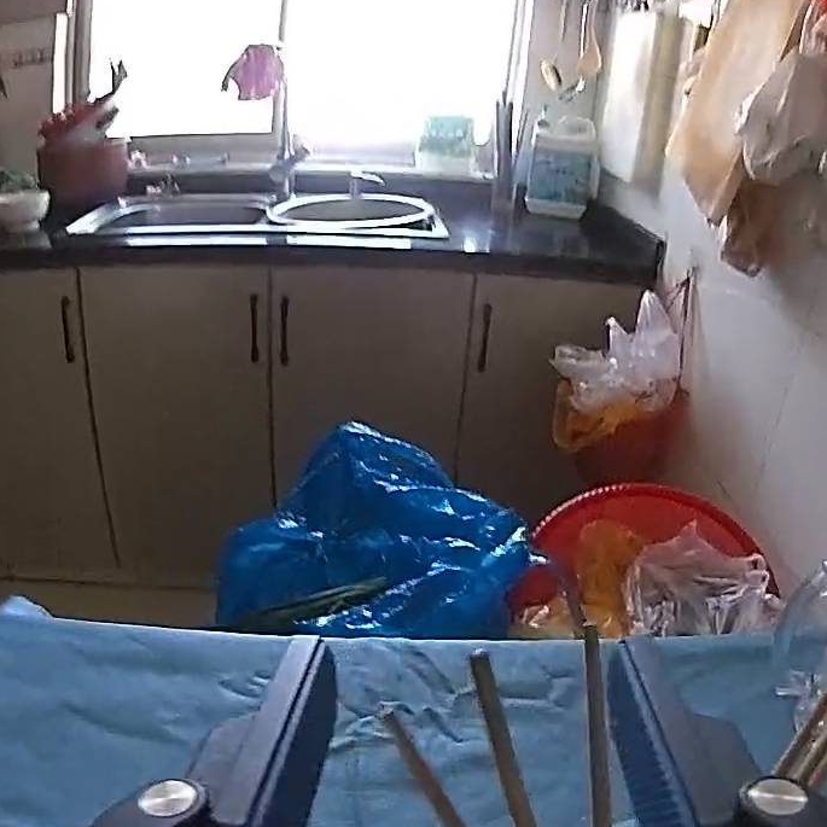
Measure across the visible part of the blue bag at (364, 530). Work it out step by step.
Actual size ≈ 31.0 cm
Endpoints: (248, 523), (530, 542)
Size in the image = √((530 − 248)² + (542 − 523)²) = 283 px
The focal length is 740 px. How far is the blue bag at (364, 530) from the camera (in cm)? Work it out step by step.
Depth = focal length × actual size ÷ size in the image = 740 × 31.0 ÷ 283 = 81.1 cm
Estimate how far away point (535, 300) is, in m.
1.367
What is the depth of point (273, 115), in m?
1.644
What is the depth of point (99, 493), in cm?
143.7
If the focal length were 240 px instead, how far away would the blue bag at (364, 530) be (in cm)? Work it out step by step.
Depth = focal length × actual size ÷ size in the image = 240 × 31.0 ÷ 283 = 26.3 cm
